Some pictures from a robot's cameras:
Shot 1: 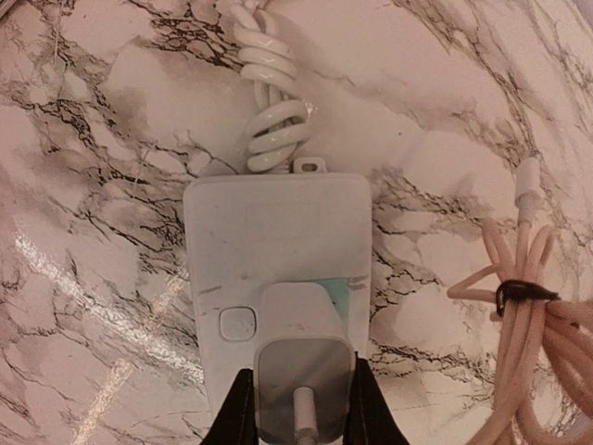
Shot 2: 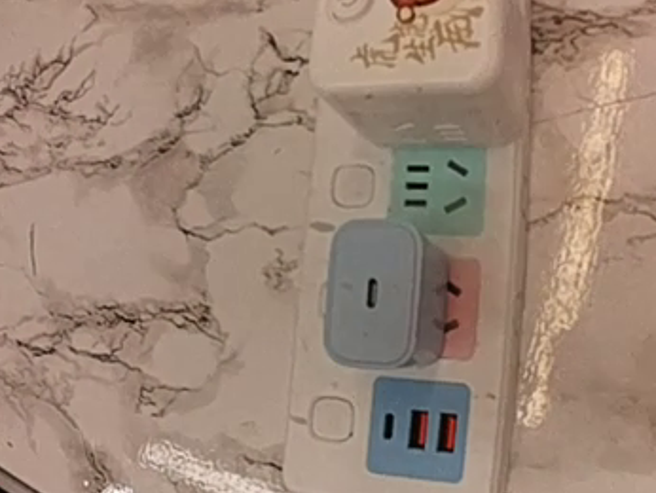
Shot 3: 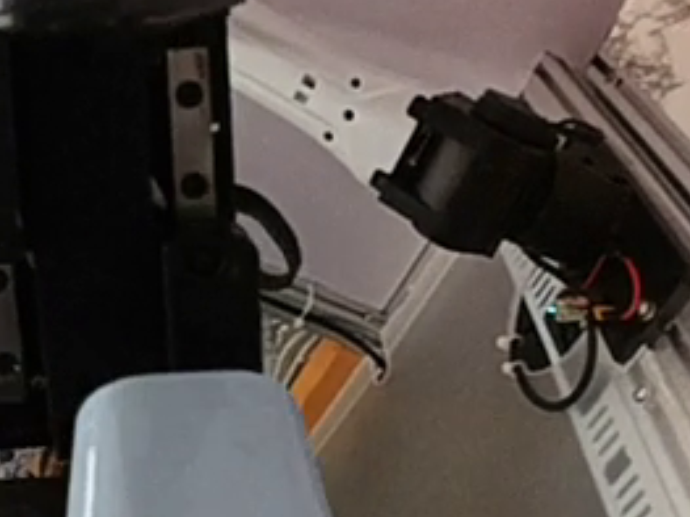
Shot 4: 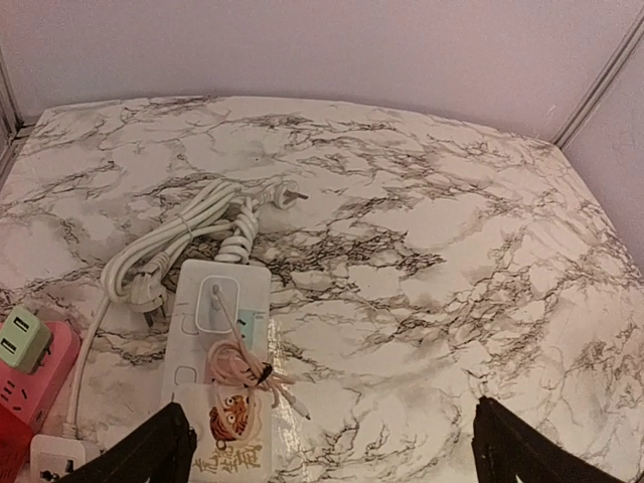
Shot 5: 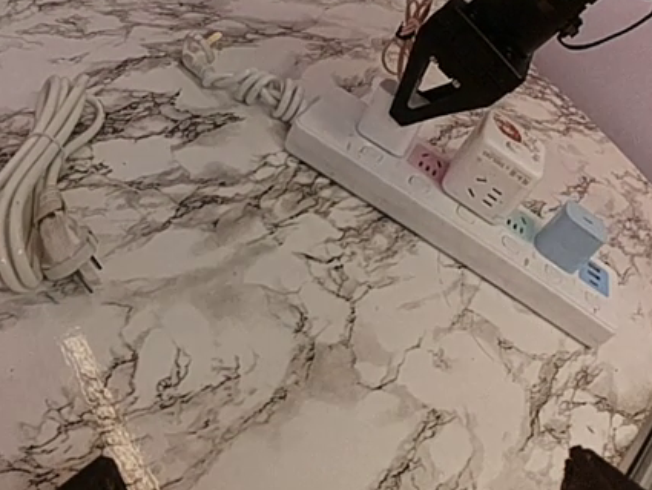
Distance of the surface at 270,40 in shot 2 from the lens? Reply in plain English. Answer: About 296 mm.
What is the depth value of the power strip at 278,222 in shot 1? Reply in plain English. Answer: About 127 mm.
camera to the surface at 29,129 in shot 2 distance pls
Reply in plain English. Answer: About 348 mm from the camera.
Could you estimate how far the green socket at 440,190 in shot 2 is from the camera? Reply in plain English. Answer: It's 224 mm away.
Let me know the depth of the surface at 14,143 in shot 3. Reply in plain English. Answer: Roughly 169 mm from the viewpoint.
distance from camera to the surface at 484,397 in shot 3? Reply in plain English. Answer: Roughly 627 mm from the viewpoint.
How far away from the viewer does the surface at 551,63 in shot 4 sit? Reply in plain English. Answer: The camera is 541 mm from the surface at 551,63 in shot 4.
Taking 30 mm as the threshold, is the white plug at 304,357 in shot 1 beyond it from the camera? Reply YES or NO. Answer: YES
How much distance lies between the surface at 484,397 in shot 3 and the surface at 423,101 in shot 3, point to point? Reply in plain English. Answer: Approximately 235 mm.
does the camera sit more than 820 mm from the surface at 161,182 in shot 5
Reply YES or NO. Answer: NO
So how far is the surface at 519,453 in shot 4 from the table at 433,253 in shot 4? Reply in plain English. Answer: Close to 338 mm.
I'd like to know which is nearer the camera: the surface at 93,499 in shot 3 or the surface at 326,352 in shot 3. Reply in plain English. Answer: I'd say the surface at 93,499 in shot 3.
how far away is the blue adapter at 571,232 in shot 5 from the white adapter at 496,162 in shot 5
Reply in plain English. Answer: Approximately 85 mm.
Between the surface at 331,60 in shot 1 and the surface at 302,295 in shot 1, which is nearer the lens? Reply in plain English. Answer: It looks like the surface at 302,295 in shot 1 is nearer.
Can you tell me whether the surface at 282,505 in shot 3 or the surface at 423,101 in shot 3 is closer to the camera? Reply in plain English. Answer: The surface at 282,505 in shot 3, it seems.
